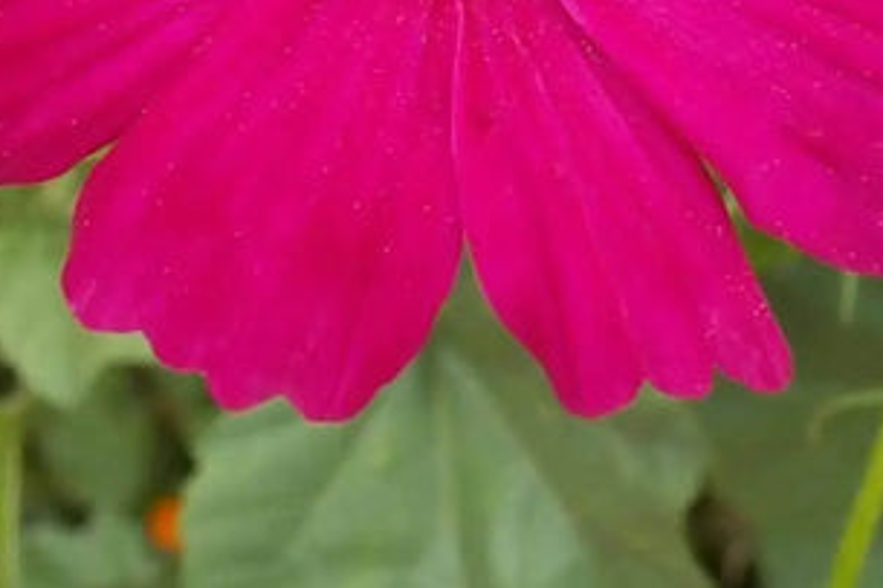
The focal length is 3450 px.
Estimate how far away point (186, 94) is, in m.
0.20
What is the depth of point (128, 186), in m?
0.20
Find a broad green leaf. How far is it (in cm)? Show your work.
Pixel: (444, 488)
Endpoints: (189, 499), (693, 476)
Size in the image = sqrt((693 - 189)^2 + (499 - 476)^2) = 505 px
True size: about 3.8 cm
Depth = focal length * true size / size in the image = 3450 * 3.8 / 505 = 26.0 cm
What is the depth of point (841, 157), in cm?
20.0
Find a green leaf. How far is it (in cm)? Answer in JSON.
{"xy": [39, 311], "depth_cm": 25.8}
